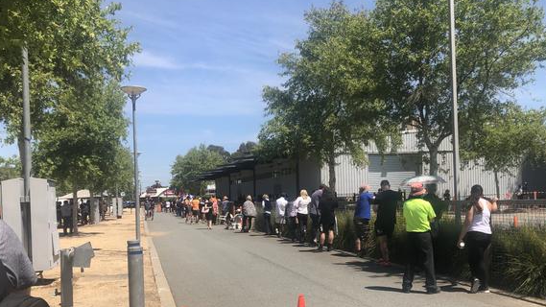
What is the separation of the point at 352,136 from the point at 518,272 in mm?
22831

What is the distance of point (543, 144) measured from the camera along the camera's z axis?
37354mm

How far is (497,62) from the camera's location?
16727mm

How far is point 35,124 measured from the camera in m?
15.5

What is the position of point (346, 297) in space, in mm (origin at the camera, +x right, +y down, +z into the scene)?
(1156, 2259, 8691)

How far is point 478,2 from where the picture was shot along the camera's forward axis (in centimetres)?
1664

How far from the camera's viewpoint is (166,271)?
41.2 ft

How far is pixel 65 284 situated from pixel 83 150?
66.3 ft

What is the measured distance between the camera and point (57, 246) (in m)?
10.2

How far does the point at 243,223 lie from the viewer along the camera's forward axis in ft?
80.8

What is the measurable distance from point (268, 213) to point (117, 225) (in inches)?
663

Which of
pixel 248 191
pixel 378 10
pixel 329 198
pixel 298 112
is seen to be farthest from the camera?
pixel 248 191

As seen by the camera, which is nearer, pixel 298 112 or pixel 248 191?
pixel 298 112

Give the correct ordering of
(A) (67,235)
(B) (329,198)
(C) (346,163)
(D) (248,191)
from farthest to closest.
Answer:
(D) (248,191), (C) (346,163), (A) (67,235), (B) (329,198)

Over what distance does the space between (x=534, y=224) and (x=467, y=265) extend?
139 centimetres

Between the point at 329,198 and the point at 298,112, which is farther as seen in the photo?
the point at 298,112

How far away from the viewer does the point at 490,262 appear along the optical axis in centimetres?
930

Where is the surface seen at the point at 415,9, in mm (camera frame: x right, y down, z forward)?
(4495, -4540, 17348)

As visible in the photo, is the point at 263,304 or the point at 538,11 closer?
the point at 263,304

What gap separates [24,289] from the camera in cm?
364

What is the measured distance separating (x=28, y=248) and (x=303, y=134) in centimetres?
2236

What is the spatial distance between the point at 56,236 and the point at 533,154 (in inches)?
1465

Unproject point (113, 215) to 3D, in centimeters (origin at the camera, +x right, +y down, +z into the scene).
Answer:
(-1742, 677, 6066)
